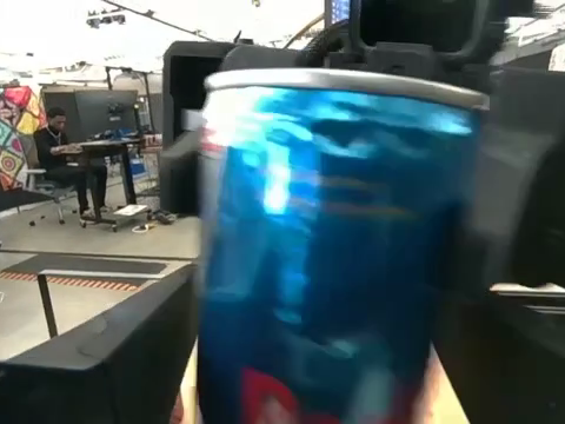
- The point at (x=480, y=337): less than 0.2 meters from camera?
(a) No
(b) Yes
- (b)
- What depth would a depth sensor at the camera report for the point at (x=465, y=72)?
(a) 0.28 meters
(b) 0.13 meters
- (b)
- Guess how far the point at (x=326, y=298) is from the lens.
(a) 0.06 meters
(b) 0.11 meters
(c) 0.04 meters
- (a)
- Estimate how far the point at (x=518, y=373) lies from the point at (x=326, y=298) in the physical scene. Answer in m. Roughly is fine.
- 0.04 meters
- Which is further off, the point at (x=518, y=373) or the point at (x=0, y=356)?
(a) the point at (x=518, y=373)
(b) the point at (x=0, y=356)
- (b)
